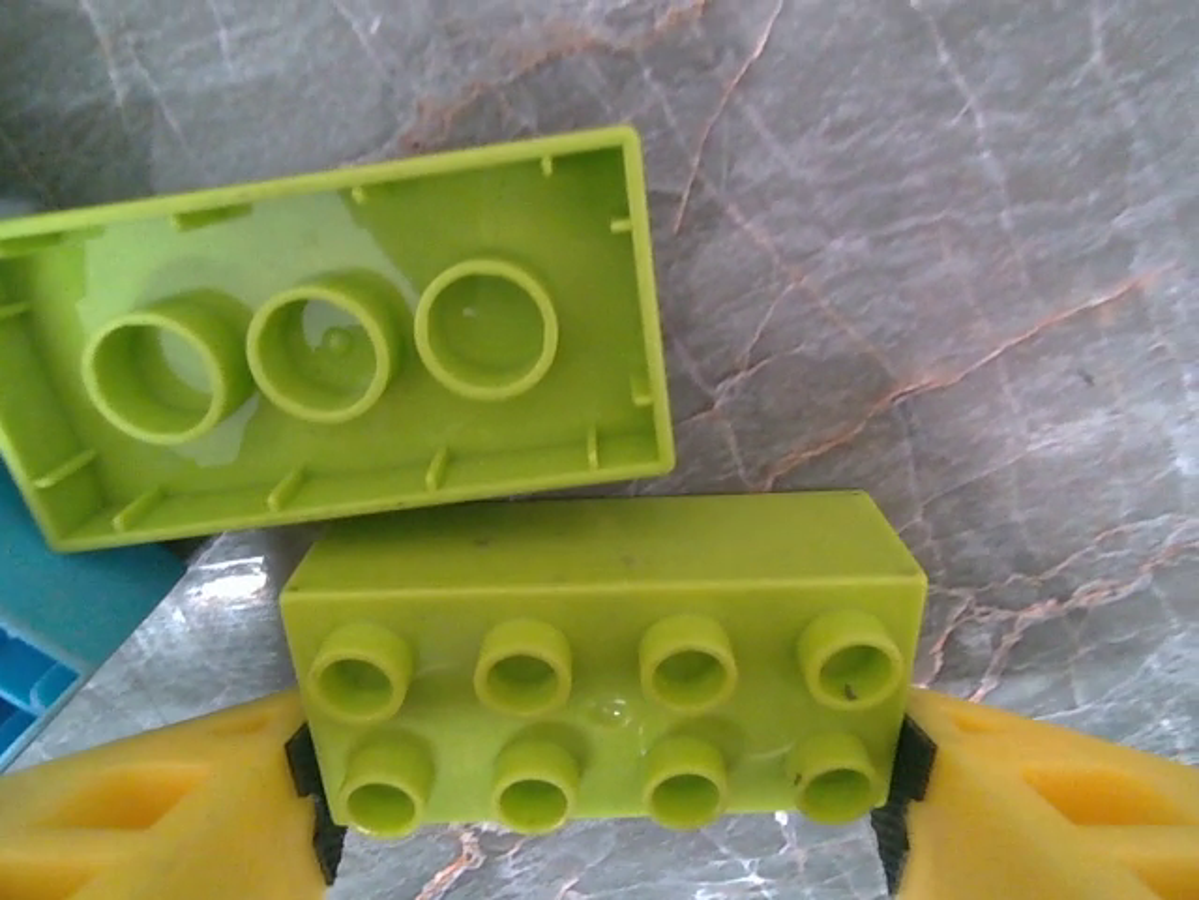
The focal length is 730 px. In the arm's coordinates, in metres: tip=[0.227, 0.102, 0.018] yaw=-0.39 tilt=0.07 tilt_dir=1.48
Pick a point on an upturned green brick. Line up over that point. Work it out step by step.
Upturned green brick: at (338, 357)
Where the gripper would land: (610, 719)
Gap right in the image ~ -0.026 m
Gap up in the image ~ 0.049 m
Image right, in the arm's axes = (cos(yaw), sin(yaw)) = (cos(-0.39), sin(-0.39)) = (0.925, -0.380)
Image up, in the arm's axes = (-sin(yaw), cos(yaw)) = (0.380, 0.925)
Move = gap right * image right + gap up * image up = -0.026 * (0.925, -0.380) + 0.049 * (0.380, 0.925) = (-0.005, 0.055) m
Goal = tip + move = (0.227, 0.102) + (-0.005, 0.055) = (0.222, 0.157) m
Distance to move = sqrt((-0.005)**2 + 0.055**2) = 0.055 m
Lined up to begin with (within 0.02 m)? 0.055 >= 0.02, so no
